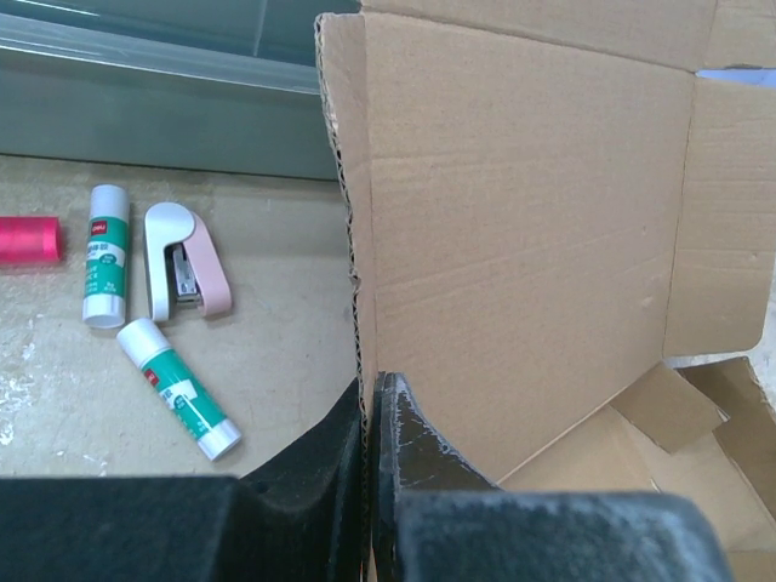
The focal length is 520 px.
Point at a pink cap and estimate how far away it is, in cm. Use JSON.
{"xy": [17, 237], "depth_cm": 26.9}
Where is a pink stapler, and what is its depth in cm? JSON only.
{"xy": [181, 260], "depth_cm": 29.3}
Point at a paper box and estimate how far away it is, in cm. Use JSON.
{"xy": [563, 172], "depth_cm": 22.6}
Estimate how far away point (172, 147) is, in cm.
30.9
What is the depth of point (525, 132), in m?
0.201
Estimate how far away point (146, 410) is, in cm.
27.2
